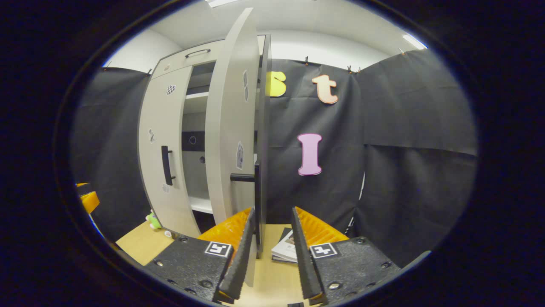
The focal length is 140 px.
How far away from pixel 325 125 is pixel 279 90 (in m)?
0.275

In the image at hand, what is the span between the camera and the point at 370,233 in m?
0.504

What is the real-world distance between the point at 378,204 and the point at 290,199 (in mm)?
473

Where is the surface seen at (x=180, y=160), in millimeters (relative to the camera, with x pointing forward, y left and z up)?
(254, 207, -9)

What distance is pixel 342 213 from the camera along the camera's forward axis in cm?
66.2

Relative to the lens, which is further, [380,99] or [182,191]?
[380,99]

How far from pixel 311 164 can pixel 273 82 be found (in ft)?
1.487

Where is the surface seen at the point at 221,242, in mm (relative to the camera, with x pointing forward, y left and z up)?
(70, 35, -65)

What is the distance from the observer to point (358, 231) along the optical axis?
23.77 inches

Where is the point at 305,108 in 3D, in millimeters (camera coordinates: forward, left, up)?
(570, -145, 250)

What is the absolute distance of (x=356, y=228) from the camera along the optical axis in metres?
0.624

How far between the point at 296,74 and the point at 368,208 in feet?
2.878

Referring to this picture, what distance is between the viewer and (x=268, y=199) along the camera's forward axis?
0.616m

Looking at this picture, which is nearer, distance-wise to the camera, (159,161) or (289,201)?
(159,161)

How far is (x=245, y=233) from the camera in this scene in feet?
0.279

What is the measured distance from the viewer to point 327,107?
0.574 metres

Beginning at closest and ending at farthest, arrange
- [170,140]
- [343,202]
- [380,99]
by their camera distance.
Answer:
[170,140] → [380,99] → [343,202]

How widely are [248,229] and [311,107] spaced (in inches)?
24.02

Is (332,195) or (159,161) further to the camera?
(332,195)

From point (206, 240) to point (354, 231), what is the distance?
94.2 centimetres

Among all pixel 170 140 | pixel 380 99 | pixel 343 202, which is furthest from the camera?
pixel 343 202

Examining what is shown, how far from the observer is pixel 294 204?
0.633 meters

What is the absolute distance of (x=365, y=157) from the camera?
0.613 metres
